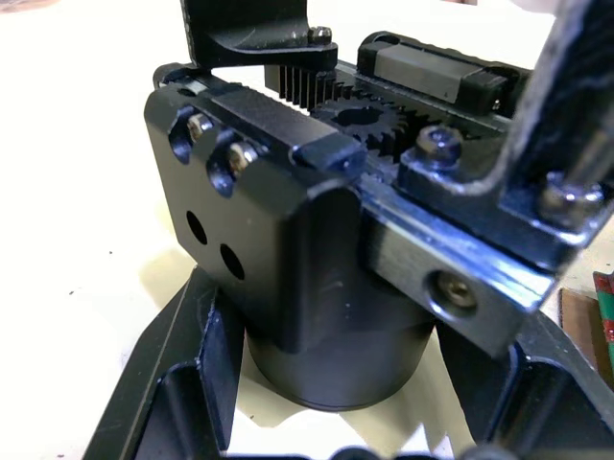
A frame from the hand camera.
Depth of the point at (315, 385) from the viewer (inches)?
3.0 in.
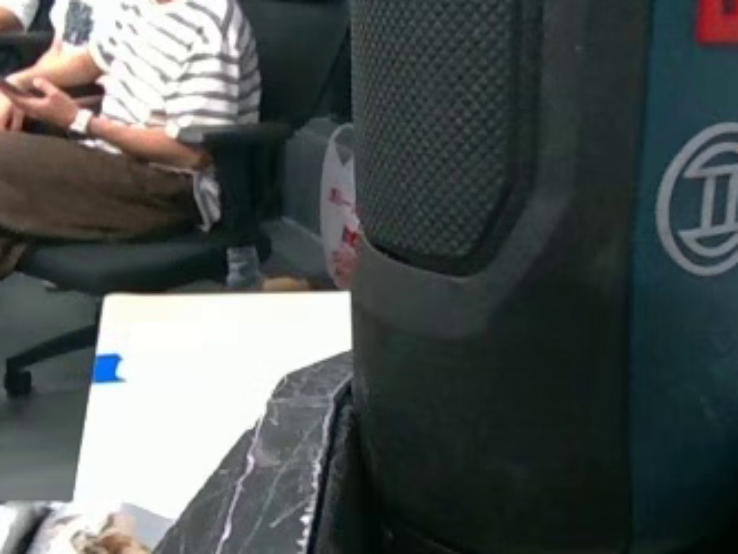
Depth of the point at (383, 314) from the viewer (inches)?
2.8 in.
